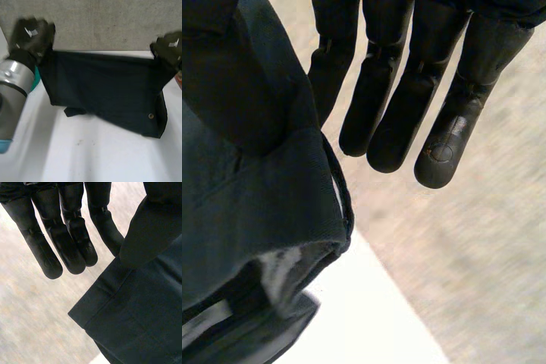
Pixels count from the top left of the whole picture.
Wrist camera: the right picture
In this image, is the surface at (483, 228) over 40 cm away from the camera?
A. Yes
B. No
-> A
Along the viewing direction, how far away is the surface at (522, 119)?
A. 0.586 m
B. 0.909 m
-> A
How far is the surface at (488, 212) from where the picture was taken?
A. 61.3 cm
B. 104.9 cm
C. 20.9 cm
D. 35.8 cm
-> A
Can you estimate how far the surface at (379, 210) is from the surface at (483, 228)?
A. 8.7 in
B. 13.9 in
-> A
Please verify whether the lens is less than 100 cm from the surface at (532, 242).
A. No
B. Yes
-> B
